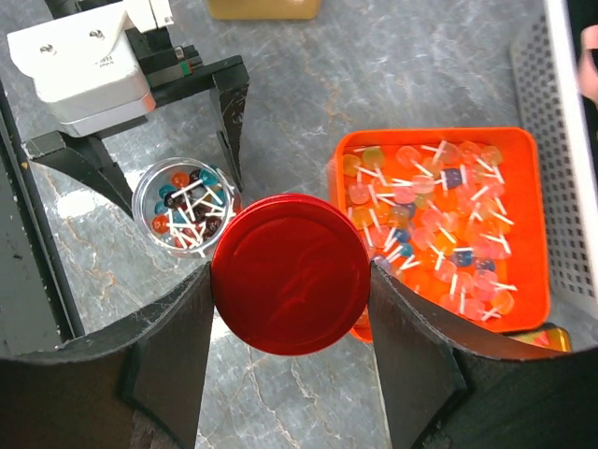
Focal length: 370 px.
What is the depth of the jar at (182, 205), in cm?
28.3
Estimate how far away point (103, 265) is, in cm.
35.1
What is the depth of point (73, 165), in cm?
22.1
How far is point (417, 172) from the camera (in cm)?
37.1
